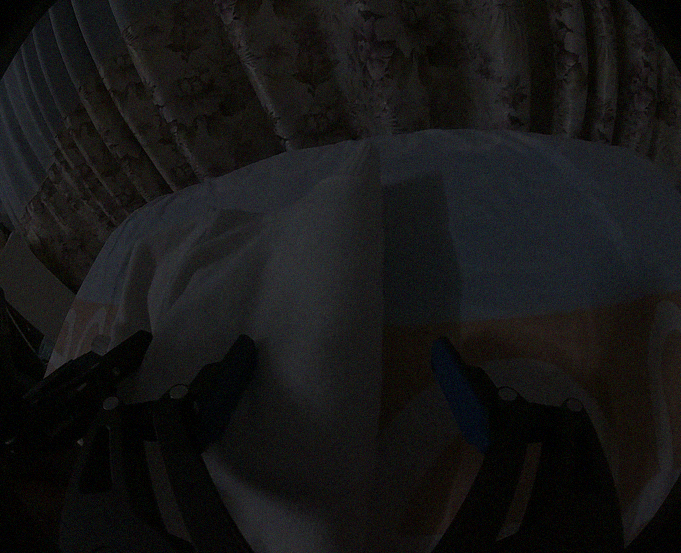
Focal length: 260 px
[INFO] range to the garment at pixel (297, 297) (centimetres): 11.8
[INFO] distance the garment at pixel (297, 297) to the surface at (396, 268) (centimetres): 7.5
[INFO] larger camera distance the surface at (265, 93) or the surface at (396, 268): surface at (265, 93)
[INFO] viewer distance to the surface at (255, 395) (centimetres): 9.5
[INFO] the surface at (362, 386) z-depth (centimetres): 9.7
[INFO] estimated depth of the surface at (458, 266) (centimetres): 15.4
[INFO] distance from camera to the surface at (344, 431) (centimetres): 8.5
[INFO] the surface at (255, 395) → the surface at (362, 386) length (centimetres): 4.4
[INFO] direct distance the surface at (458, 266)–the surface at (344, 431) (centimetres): 11.8
